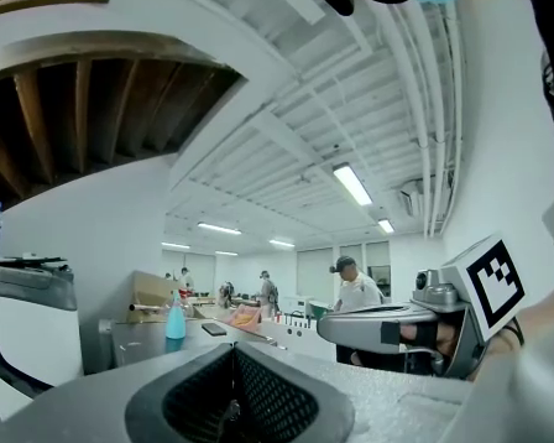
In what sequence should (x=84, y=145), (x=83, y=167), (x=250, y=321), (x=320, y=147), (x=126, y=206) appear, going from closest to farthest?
(x=84, y=145) → (x=83, y=167) → (x=126, y=206) → (x=320, y=147) → (x=250, y=321)

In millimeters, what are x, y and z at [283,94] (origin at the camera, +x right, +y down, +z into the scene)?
(81, -915, 1271)

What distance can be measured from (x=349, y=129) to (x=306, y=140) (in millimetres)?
487

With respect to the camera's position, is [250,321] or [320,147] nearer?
[320,147]

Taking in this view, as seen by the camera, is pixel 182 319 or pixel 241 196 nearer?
pixel 182 319

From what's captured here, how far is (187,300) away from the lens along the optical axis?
1.177m

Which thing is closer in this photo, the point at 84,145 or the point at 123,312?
the point at 84,145

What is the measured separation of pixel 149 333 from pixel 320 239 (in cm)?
539.0

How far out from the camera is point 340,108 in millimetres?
1684

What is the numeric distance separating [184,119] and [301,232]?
168.41 inches

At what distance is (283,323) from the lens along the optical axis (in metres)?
3.383

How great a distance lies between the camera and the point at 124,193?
4.803 ft

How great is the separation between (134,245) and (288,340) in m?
2.933

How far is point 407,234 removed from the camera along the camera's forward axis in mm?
5040

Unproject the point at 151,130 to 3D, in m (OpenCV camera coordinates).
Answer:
(-1.122, -0.904, 1.449)

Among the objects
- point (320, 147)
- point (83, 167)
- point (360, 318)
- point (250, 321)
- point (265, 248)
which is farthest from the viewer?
point (265, 248)

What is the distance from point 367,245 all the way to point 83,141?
6425 mm

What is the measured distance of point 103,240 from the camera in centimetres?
122.7

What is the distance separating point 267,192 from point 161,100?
92.65 inches

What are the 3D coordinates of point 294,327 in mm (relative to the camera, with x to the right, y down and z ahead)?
(370, 1804, 2967)

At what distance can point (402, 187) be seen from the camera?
9.901 feet

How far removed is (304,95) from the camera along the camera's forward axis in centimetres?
159.4

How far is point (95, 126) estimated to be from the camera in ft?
2.947
